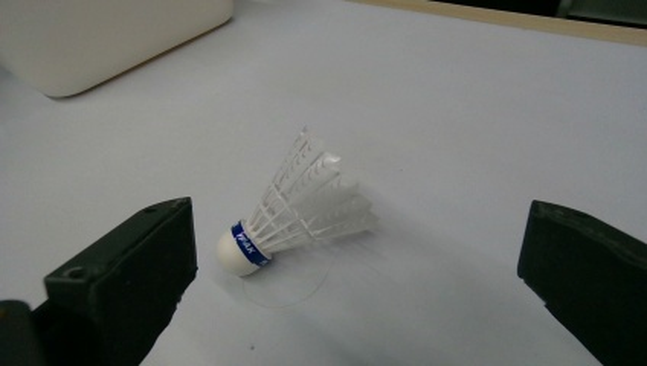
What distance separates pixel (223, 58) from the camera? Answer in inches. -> approx. 14.0 inches
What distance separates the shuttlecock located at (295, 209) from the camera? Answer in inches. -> approx. 6.1 inches
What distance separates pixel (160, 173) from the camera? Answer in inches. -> approx. 9.4 inches
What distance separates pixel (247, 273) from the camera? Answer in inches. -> approx. 6.6 inches
